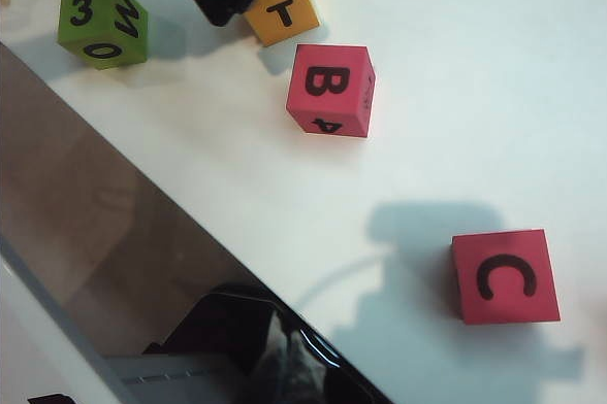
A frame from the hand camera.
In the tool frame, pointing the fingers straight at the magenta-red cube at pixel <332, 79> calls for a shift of 0.5 cm right and 3.5 cm down.
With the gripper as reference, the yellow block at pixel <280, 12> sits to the left.
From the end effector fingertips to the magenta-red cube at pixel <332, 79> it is 24.8 cm.
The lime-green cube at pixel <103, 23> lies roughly 36.7 cm from the fingertips.
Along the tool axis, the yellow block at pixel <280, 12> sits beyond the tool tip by 31.2 cm.
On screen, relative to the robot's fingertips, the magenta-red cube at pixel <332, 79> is higher.
